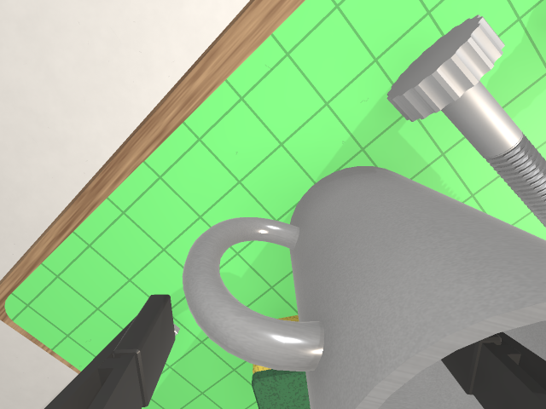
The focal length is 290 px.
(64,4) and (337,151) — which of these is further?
(64,4)

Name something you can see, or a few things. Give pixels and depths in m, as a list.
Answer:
- mug (377,290): 0.057 m
- bolt (475,106): 0.110 m

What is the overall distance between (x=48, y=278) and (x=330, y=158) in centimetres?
16.4

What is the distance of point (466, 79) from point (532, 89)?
0.066 m

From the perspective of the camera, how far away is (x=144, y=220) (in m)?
0.151

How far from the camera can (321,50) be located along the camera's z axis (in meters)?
0.128

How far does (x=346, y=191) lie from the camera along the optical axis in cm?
11.1

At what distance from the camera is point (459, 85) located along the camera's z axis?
9.9cm

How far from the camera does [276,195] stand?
14.7 cm

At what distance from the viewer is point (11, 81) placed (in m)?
0.737

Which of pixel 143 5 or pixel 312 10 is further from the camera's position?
pixel 143 5

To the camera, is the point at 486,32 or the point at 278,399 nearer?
the point at 486,32

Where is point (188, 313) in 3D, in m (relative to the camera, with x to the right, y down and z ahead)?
(-0.048, 0.062, 0.167)

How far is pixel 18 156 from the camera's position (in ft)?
2.593

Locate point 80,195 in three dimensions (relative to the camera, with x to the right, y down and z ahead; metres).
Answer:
(-0.097, -0.004, 0.147)

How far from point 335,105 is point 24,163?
968 mm

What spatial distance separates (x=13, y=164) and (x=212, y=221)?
0.941m

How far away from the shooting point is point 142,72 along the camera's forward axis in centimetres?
73.1
